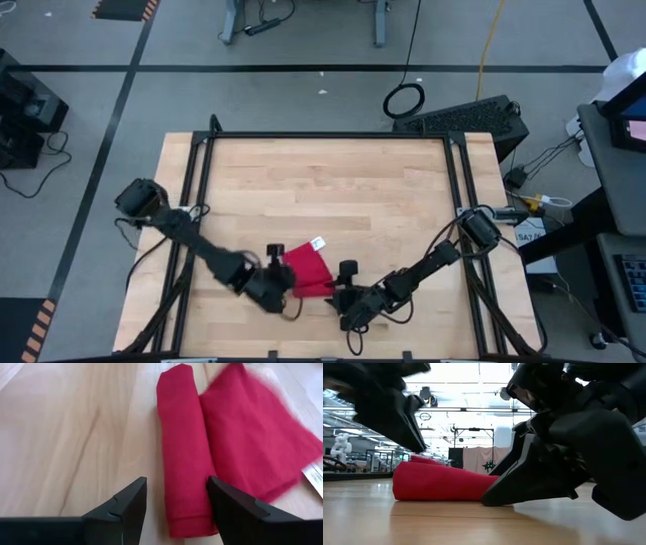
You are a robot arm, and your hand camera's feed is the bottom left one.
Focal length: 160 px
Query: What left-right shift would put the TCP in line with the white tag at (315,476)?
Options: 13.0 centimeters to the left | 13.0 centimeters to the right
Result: 13.0 centimeters to the right
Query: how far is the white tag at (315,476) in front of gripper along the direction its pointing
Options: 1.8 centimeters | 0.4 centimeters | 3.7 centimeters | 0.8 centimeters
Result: 3.7 centimeters
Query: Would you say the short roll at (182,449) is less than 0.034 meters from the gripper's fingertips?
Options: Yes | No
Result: Yes
